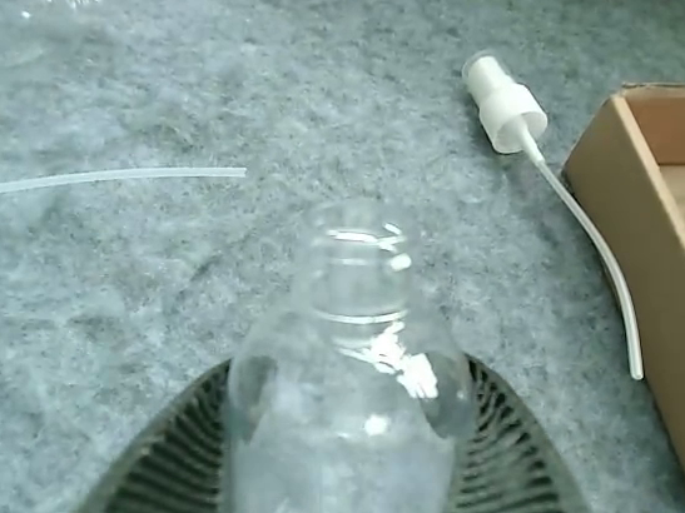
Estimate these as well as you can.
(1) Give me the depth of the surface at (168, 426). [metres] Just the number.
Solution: 0.096
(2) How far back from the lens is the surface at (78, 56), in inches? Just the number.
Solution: 9.0
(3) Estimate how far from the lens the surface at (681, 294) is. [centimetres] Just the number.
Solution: 16.7
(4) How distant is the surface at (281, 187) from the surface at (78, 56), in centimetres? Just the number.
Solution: 9.9
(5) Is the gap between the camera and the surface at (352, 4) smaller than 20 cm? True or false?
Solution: false
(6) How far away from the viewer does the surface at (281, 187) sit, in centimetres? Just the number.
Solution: 20.9
